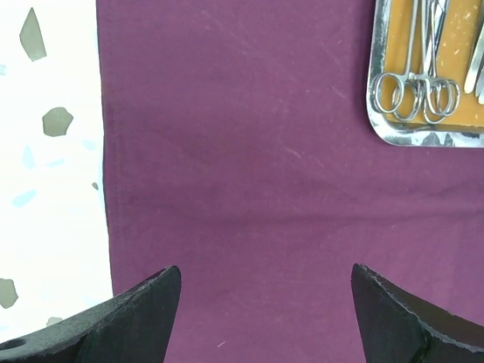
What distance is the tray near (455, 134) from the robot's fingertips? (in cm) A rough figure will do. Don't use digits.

twenty-one centimetres

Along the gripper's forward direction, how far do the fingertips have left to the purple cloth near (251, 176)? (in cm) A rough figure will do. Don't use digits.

ten centimetres

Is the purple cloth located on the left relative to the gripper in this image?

yep

